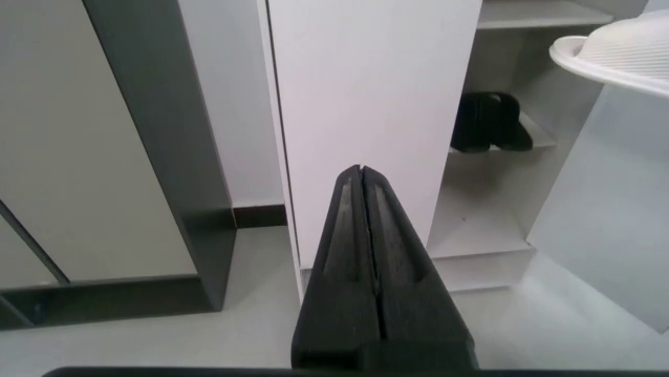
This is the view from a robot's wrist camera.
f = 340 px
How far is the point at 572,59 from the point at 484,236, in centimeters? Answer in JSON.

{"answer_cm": 42.2}

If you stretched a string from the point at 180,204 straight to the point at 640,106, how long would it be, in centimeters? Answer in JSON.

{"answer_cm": 69.9}

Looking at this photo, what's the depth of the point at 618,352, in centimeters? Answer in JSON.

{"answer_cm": 67.6}

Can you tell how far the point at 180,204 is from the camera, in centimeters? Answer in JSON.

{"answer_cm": 56.7}

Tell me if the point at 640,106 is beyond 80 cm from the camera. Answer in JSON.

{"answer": false}

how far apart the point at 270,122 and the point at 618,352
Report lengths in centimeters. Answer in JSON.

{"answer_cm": 86.4}

